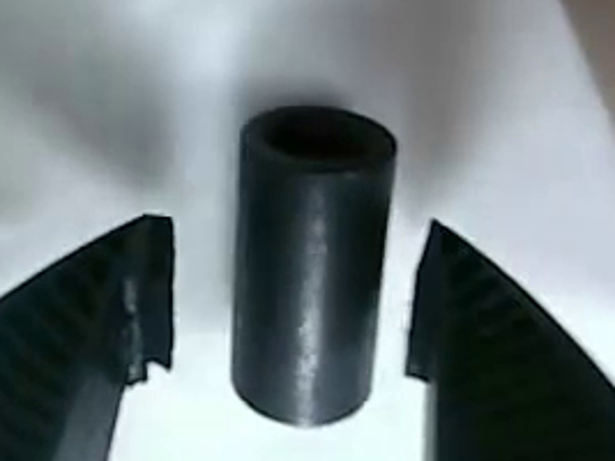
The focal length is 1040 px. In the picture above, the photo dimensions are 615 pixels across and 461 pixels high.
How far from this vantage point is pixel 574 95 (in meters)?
0.12

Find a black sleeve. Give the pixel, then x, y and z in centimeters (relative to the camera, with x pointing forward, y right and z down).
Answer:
[314, 247], at (11.0, 0.1, 0.2)

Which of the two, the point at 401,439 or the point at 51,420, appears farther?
the point at 401,439

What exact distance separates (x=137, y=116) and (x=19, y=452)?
42 mm

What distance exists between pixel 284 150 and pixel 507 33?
2.8cm

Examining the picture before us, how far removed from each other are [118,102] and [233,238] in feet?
0.07

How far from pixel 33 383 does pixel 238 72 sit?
0.04 metres

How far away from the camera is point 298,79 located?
11.8cm

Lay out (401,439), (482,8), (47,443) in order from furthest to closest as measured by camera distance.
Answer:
(401,439) > (482,8) > (47,443)

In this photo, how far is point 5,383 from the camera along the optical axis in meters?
0.10

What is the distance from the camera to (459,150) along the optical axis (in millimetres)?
124

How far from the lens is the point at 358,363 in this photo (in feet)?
0.39

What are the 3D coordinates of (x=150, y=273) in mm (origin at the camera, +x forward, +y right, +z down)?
(119, -18, 5)

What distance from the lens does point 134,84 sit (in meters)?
0.12

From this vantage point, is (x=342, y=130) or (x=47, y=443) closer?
(x=47, y=443)

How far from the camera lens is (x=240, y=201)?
0.12 meters

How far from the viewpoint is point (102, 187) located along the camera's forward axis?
12.3 centimetres

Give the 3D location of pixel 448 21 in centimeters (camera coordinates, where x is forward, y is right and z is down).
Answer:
(11.6, 1.6, -2.3)
